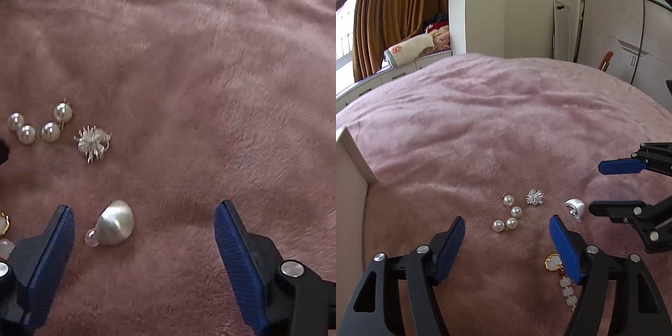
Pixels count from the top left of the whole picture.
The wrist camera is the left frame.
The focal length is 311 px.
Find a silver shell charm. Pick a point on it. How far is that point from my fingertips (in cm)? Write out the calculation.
Where the fingertips would meet: at (148, 214), depth ≈ 12.9 cm
Silver shell charm: at (114, 223), depth ≈ 14.3 cm
Forward = object depth - fingertip depth = 14.3 - 12.9 = 1.4 cm
Right of the fingertips ≈ -1.6 cm
Down from the fingertips ≈ 0.9 cm
Straight-line distance = sqrt(forward^2 + right^2 + down^2) = sqrt(1.4^2 + (-1.6)^2 + 0.9^2) = 2.3 cm
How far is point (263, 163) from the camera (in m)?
0.15
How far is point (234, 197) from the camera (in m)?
0.14
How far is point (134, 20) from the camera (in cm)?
24.2
